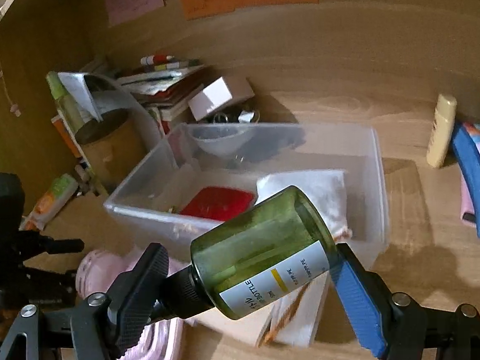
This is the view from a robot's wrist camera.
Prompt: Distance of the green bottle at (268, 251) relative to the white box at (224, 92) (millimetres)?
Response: ~280 mm

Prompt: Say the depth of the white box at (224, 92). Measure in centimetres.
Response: ~32.7 cm

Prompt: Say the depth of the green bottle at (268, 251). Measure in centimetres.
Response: ~9.1 cm

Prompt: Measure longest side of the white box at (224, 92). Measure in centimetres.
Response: ~9.6 cm

